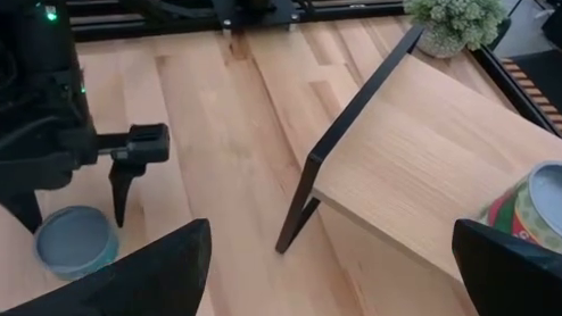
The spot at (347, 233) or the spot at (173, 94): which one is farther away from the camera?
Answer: The spot at (173, 94)
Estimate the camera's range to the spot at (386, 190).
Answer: 280 millimeters
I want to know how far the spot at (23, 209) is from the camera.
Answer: 335 millimeters
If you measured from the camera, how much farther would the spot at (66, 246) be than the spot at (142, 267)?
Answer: 273 millimeters
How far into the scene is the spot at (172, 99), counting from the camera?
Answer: 494 millimeters
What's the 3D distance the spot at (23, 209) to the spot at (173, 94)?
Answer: 225 millimeters
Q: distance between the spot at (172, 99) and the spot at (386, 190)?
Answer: 326 millimeters
